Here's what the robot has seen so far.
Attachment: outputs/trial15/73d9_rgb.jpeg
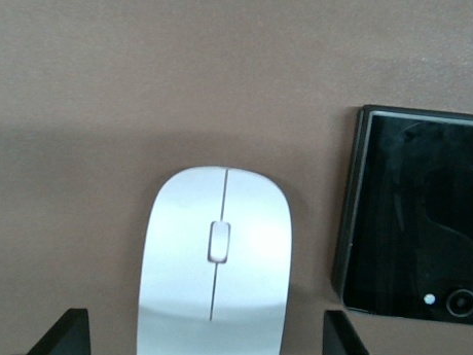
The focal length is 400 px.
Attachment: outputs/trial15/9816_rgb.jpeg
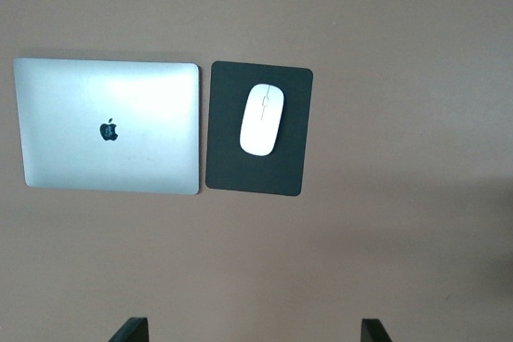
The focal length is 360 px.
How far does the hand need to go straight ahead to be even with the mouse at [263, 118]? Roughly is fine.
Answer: Close to 42cm.
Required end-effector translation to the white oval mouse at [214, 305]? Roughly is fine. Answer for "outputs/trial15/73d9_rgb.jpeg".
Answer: You'd move 0cm to the right, 2cm up and 1cm back.
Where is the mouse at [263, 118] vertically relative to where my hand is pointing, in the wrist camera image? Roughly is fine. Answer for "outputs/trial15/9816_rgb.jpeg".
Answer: Offset is 16cm up.
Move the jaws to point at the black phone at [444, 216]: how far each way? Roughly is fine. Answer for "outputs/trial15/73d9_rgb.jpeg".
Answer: Slide 9cm to the right and 5cm up.
